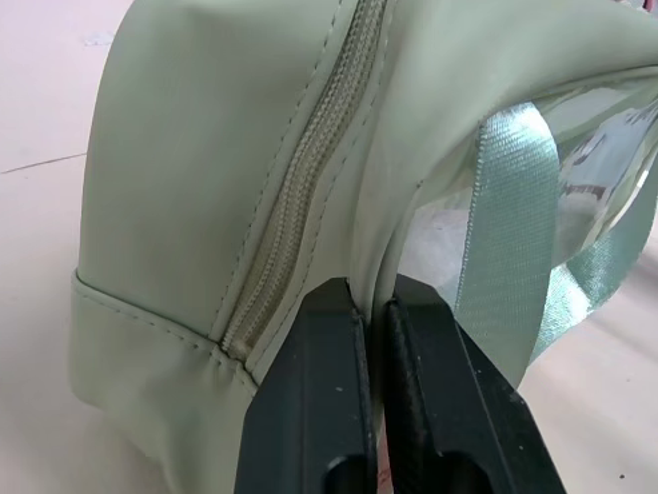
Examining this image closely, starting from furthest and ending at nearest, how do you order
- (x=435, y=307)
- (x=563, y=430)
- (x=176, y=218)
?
(x=563, y=430) > (x=176, y=218) > (x=435, y=307)

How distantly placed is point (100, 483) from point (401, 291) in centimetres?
12.0

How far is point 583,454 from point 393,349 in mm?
206

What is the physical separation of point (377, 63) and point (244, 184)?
3.7 cm

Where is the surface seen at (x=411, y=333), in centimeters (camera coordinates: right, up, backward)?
(1.1, -1.2, -7.3)

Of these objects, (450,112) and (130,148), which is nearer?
(450,112)

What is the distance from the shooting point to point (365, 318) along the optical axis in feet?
0.285

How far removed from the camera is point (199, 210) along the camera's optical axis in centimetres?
11.9

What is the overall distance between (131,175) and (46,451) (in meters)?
0.093

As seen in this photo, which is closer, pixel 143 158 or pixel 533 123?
pixel 533 123

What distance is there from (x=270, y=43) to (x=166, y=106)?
0.029 metres

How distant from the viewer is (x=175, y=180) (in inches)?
4.74

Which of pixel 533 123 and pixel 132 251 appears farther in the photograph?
pixel 132 251

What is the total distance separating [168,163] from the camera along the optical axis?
121 millimetres

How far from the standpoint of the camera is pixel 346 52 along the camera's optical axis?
10.5 centimetres

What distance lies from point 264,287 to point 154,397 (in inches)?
1.88

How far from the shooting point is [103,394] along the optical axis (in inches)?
5.83

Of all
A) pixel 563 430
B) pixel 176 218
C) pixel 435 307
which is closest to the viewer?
pixel 435 307

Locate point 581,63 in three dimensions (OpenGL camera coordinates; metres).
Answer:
(0.048, 0.035, -0.102)

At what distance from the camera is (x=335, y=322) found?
0.249 ft

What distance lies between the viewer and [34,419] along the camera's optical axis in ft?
0.528

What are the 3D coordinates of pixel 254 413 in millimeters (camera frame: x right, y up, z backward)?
(-9, -21, -65)

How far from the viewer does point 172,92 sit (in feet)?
0.391
